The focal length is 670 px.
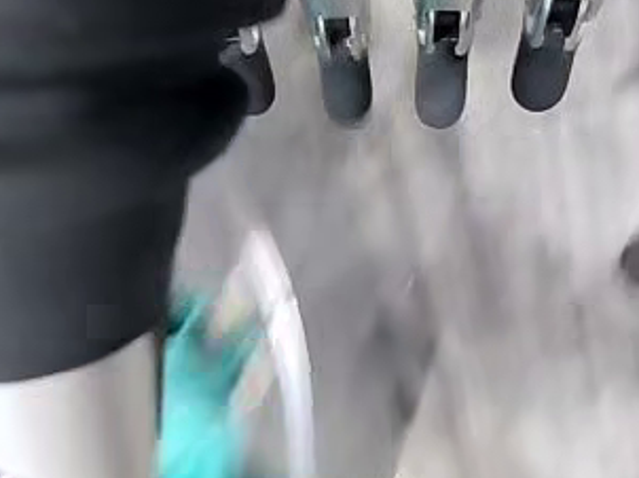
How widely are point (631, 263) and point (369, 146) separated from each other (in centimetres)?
25.8

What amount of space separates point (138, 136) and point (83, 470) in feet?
0.119

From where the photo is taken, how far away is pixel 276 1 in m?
0.066

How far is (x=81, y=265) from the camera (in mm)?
60

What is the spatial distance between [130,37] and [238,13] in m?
0.013

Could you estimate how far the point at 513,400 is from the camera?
67.9 cm

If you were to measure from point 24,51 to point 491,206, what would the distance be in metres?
0.594

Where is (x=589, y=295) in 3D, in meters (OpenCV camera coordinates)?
(0.255, 0.053, 0.609)

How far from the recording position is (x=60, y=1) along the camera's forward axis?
0.047 metres

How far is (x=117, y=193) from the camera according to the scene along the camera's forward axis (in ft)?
0.189

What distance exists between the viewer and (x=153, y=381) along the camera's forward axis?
75mm

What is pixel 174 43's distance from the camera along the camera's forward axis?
0.182 feet

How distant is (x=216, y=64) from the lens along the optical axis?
0.207 ft

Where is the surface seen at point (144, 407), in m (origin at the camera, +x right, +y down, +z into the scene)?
(-0.019, 0.018, 0.074)

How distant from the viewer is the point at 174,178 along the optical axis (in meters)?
0.062

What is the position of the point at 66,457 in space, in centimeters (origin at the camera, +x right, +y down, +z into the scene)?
(-2.5, 2.2, 6.9)

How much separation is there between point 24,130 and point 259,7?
0.024 m
